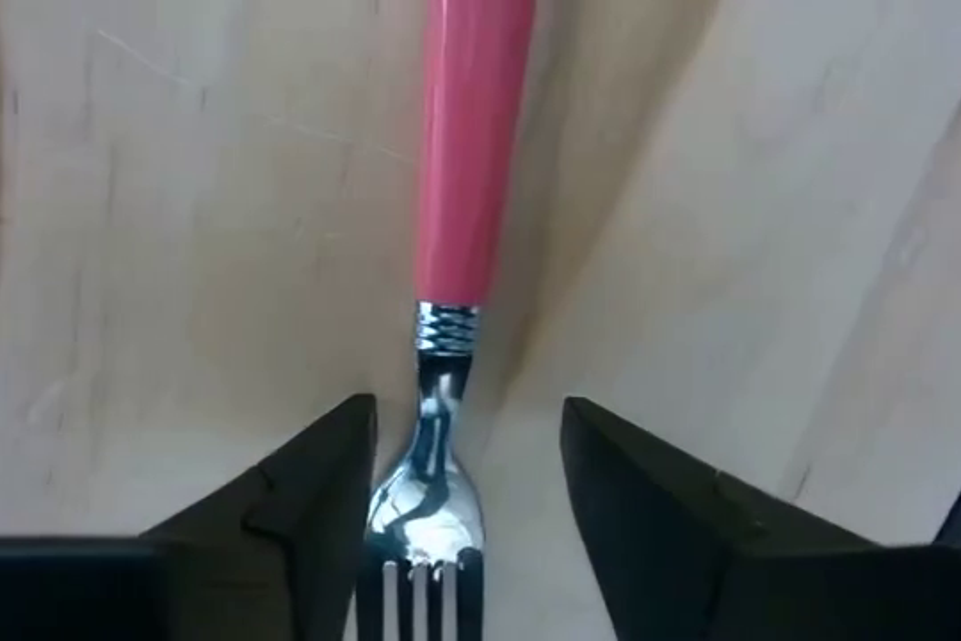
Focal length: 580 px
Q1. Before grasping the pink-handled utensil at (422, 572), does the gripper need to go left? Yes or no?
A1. yes

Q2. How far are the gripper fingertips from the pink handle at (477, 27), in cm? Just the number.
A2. 6.7

